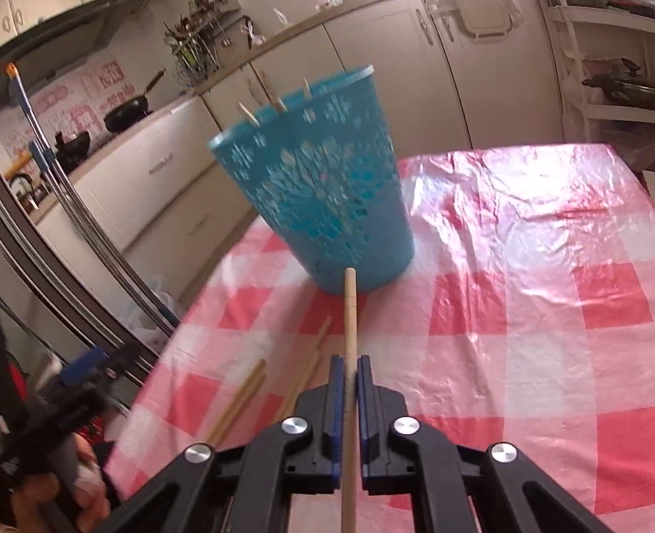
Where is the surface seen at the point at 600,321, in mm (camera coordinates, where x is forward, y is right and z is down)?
(137, 172, 31)

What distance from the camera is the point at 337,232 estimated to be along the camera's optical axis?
8.46 inches

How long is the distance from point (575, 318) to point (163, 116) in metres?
1.492

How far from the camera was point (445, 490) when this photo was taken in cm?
5.0

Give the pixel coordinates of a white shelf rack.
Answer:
[618, 68]

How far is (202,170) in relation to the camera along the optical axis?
1.327 meters

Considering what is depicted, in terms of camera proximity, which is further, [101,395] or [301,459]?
[101,395]

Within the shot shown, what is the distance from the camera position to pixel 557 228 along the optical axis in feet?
0.680

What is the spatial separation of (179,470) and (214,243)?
4.816 ft

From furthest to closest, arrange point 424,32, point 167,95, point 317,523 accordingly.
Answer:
point 167,95 → point 424,32 → point 317,523

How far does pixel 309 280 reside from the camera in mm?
303

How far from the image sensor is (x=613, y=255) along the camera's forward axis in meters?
0.160

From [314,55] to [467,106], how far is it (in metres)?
0.593

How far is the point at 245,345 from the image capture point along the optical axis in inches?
10.71

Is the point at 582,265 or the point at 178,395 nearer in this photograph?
the point at 582,265

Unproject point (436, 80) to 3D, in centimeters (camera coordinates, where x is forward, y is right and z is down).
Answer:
(88.9, 36.1, -65.6)

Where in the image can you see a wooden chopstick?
(349,315)

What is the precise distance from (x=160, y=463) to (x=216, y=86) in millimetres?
1485

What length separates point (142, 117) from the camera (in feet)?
4.093
